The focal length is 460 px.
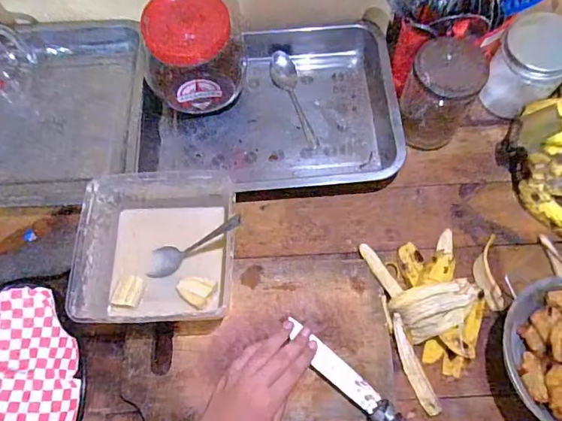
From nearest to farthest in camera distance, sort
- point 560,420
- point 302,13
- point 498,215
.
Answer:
1. point 560,420
2. point 498,215
3. point 302,13

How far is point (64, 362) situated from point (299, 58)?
0.504 metres

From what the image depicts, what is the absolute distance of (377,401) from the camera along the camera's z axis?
472 mm

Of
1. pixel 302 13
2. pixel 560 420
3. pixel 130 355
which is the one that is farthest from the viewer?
pixel 302 13

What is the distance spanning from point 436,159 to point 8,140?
1.919 ft

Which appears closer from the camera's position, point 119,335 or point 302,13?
point 119,335

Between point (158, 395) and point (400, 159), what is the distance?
388 millimetres

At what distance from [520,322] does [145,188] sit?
438mm

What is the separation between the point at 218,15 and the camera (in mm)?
542

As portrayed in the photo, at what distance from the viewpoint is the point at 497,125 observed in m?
0.619

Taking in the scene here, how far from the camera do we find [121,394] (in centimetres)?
49.7

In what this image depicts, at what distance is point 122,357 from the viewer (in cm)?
51.8

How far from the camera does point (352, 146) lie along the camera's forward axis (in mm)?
613

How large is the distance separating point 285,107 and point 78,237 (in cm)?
32.0

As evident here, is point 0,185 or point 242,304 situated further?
point 0,185

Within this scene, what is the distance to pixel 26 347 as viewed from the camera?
53.4cm

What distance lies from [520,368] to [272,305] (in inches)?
10.49

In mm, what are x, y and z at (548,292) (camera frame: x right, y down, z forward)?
(289, 89, 491)

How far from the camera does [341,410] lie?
19.40 inches

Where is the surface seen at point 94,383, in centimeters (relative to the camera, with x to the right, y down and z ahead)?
(-20.8, 19.3, 50.8)

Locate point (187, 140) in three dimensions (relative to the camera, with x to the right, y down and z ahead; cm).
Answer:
(-13.0, -9.7, 63.2)

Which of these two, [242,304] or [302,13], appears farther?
[302,13]

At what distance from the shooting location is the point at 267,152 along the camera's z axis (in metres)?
0.618
